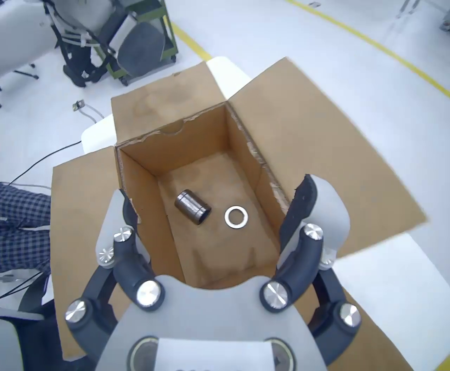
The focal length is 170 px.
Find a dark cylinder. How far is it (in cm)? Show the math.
Location: (192, 206)
Edges: (185, 215), (199, 197)
Span in the image = √((199 − 185)² + (215 − 197)²) = 23 px
Real span ≈ 4.9 cm
Depth = focal length × real span ÷ span in the image = 170 × 4.9 ÷ 23 = 36.2 cm
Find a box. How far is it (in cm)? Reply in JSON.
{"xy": [140, 166], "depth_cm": 37.1}
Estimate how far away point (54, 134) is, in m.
1.41
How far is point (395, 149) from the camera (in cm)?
107.6
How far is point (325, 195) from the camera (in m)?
0.08
